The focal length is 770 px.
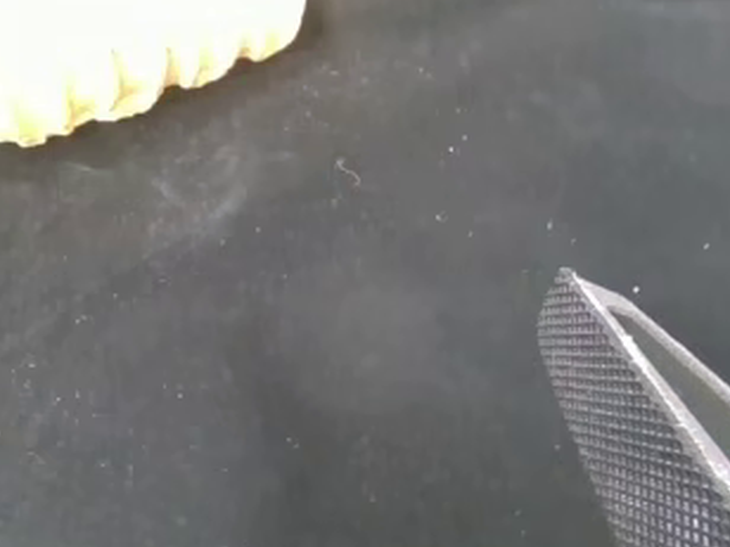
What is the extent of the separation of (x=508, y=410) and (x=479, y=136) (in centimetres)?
10.0

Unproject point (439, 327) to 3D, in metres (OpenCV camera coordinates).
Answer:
(0.021, 0.017, 0.240)

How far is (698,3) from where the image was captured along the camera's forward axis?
33.2 cm

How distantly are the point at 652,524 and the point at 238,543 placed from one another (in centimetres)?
12.6

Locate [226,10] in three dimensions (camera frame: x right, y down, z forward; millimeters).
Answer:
(-49, -92, 271)

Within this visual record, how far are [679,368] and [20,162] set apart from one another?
0.218 m

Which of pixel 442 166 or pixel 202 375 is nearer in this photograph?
pixel 202 375

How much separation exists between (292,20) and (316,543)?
186 millimetres

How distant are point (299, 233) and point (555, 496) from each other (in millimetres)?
108

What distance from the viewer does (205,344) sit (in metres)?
0.225

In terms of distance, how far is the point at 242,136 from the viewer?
0.880 ft

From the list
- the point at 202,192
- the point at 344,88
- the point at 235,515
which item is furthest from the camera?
the point at 344,88

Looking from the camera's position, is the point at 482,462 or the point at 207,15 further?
the point at 207,15

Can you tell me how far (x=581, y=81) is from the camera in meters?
0.301

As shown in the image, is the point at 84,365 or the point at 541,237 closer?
the point at 84,365

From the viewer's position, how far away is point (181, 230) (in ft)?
0.802

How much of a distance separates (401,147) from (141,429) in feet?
0.432

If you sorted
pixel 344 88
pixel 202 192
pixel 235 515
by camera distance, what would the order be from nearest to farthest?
1. pixel 235 515
2. pixel 202 192
3. pixel 344 88

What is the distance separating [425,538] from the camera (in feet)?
0.679

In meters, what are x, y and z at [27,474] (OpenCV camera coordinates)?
(-0.093, 0.056, 0.196)

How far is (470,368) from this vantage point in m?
0.235

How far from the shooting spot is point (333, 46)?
29.7 cm

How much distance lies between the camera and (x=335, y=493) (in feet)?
0.686
